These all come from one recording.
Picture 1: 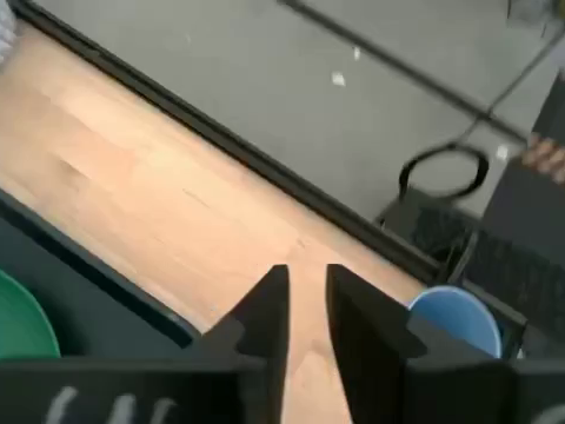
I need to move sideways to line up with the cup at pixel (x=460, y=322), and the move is 138 mm to the right.
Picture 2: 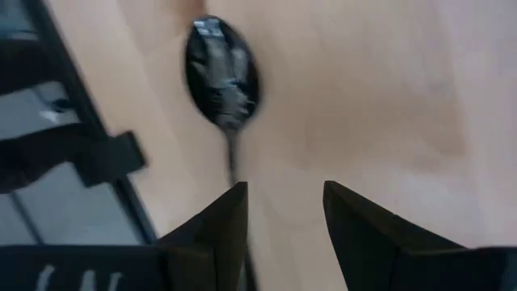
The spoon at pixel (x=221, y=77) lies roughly 61 mm from the fingertips.
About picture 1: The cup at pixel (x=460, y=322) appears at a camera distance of 296 mm.
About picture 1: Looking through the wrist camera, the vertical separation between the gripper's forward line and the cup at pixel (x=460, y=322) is 128 mm down.
